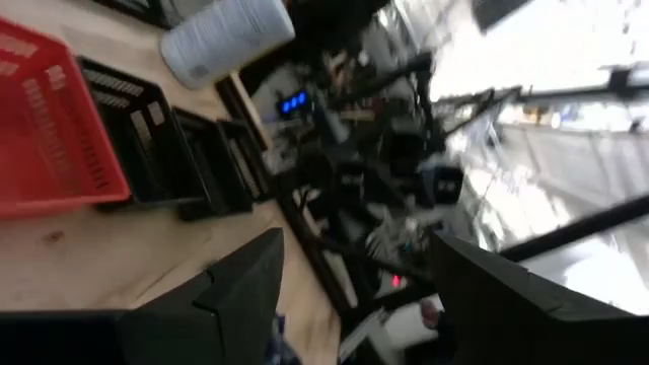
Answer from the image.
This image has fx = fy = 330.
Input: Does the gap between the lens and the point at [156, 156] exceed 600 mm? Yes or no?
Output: No
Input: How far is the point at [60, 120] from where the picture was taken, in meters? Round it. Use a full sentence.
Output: The camera sees the point at [60, 120] at a depth of 0.24 m.
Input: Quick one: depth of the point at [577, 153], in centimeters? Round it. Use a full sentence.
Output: Looking through the camera, the point at [577, 153] is about 271 cm away.
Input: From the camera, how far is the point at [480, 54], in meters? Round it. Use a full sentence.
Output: The distance from the camera to the point at [480, 54] is 2.91 m.
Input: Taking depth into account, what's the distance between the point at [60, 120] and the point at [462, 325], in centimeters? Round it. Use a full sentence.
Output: Going straight from the point at [60, 120] to the point at [462, 325] covers 30 cm.
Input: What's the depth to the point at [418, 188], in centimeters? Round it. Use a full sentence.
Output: The point at [418, 188] is at a depth of 42 cm.
